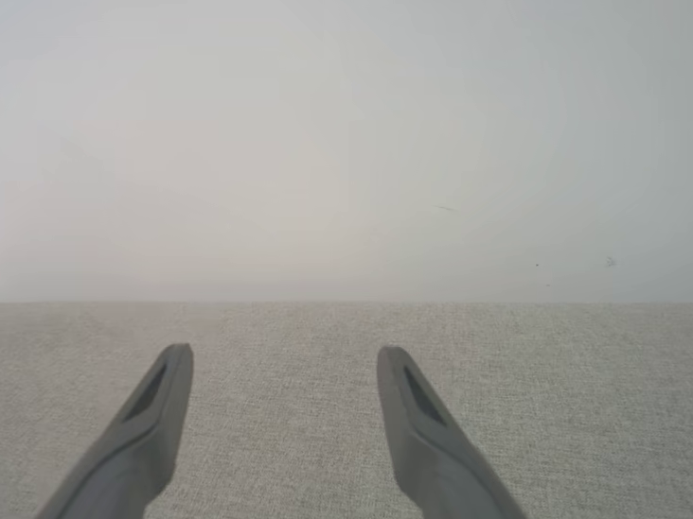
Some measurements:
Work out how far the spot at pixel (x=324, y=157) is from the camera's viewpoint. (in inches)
18.6
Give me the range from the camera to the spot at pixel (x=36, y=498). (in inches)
8.6
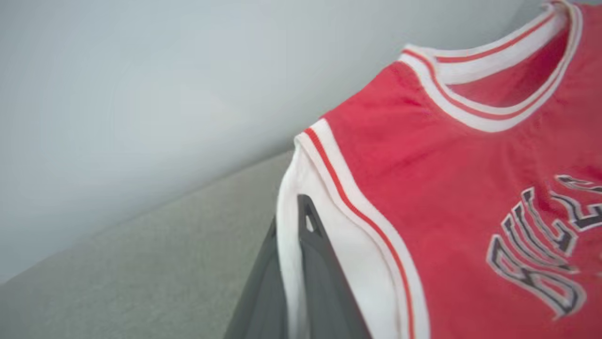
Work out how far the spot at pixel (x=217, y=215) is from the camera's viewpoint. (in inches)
9.9
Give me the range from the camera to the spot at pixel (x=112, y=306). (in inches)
8.1
